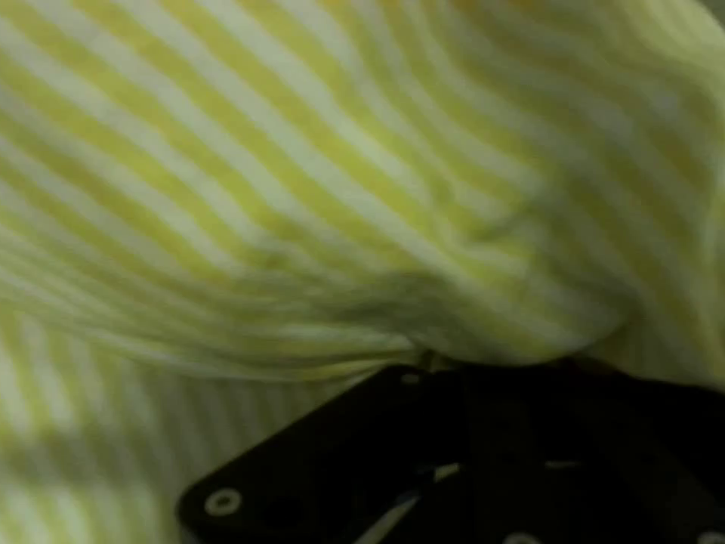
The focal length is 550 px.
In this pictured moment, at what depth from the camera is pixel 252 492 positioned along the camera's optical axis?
8.9 centimetres

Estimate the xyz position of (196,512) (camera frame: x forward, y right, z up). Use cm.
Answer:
(8.6, -2.5, -3.7)

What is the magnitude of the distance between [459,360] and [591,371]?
0.030 metres

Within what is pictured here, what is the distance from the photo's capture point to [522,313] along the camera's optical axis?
0.109 meters

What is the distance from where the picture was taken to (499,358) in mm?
116

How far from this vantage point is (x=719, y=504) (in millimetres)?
74

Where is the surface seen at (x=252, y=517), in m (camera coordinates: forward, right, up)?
(0.085, -0.017, -0.037)

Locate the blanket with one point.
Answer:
(266, 151)

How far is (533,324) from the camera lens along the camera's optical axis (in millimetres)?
110

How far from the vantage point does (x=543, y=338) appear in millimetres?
110

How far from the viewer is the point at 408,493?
11.9cm

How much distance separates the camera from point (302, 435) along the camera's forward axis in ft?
0.338
